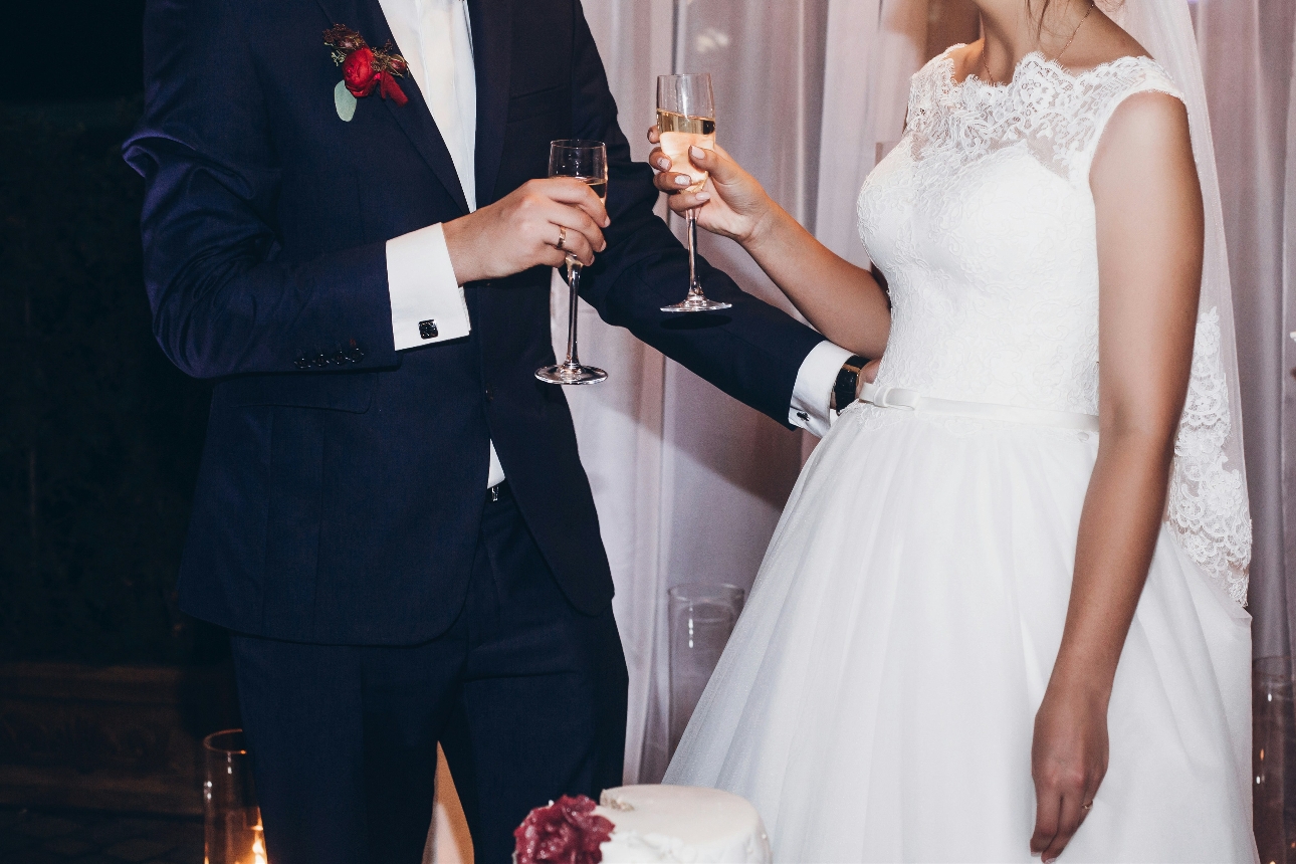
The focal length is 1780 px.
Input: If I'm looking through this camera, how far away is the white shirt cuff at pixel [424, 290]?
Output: 63.8 in
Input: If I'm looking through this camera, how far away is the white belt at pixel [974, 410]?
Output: 63.2 in
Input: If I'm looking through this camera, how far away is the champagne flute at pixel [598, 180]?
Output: 64.5 in
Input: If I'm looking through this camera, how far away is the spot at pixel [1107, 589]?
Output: 57.1 in
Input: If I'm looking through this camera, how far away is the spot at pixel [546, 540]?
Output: 67.1 in
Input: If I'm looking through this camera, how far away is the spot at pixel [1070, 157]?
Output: 60.3 in
